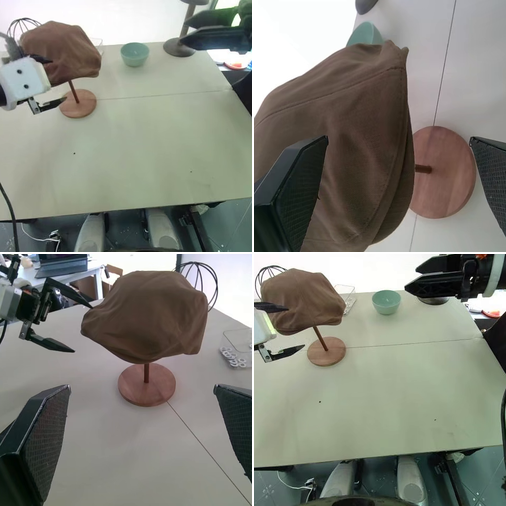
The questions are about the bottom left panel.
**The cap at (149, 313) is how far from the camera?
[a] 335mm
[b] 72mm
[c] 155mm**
a

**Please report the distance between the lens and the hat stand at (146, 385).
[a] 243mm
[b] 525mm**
b

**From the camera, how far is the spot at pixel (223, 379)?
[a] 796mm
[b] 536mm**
b

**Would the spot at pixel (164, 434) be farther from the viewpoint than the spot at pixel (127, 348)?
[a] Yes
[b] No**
a

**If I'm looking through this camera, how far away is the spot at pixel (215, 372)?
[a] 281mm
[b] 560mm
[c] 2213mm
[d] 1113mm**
b

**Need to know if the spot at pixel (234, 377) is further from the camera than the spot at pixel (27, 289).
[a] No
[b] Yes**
b

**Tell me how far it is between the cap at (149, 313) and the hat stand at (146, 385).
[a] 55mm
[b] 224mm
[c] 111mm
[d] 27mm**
b

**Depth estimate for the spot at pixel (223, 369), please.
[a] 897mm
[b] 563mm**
b

